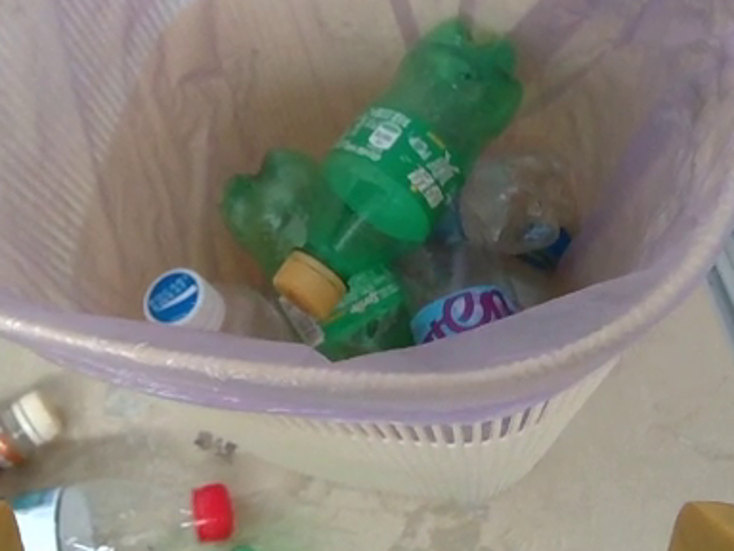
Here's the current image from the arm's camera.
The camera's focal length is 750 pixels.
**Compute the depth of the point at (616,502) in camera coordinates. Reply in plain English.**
0.426 meters or so.

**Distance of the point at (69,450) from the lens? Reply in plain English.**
0.479 meters, roughly.

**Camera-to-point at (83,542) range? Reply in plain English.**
It's 0.405 meters away.

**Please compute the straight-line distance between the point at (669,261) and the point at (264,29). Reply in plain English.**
Estimated: 0.290 meters.

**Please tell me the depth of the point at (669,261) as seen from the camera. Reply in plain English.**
Roughly 0.161 meters.

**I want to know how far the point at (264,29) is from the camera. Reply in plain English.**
It's 0.394 meters away.

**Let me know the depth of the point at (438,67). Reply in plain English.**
It's about 0.366 meters away.

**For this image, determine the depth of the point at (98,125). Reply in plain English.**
Depth: 0.318 meters.

